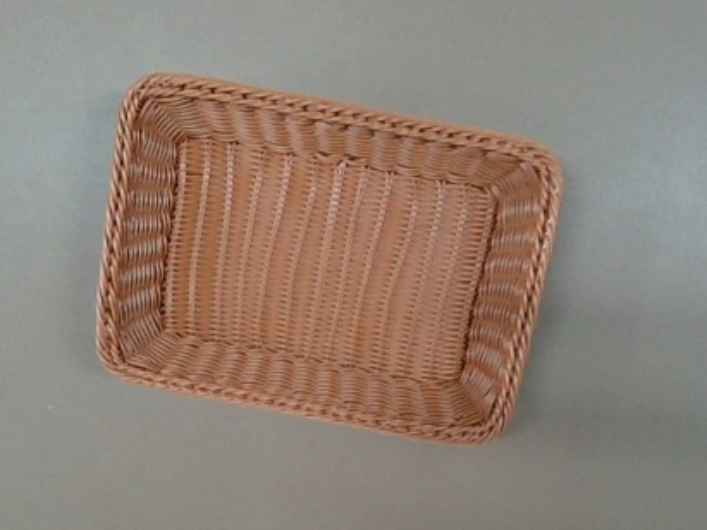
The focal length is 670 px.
In the real world, the longest dimension of the brown basket is about 0.342 m.
The physical width of the brown basket comes out to 0.241 m.
The distance between the lens and the brown basket is 0.580 m.
